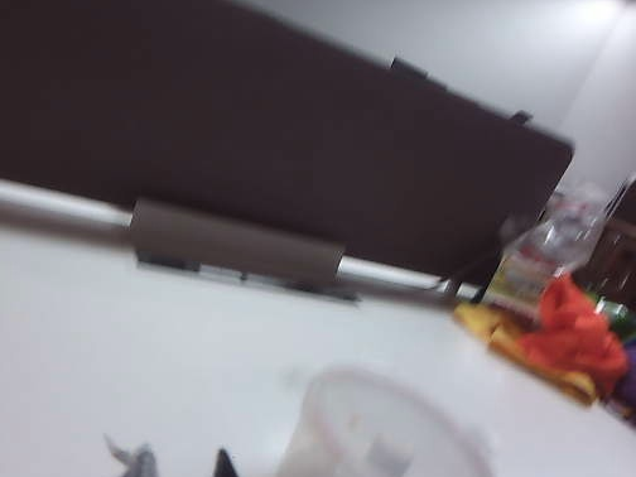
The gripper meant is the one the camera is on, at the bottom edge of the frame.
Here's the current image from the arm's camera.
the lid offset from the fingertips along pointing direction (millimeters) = 286
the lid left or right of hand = right
